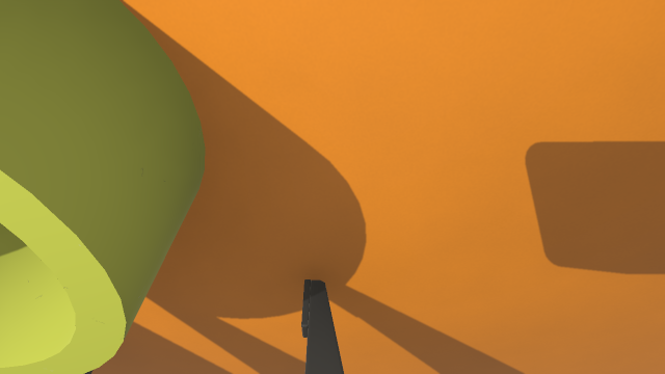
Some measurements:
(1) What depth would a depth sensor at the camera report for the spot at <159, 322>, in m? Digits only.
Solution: 0.159
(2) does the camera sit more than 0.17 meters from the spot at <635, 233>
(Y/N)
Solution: N
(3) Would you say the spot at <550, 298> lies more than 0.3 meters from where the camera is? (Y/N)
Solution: N
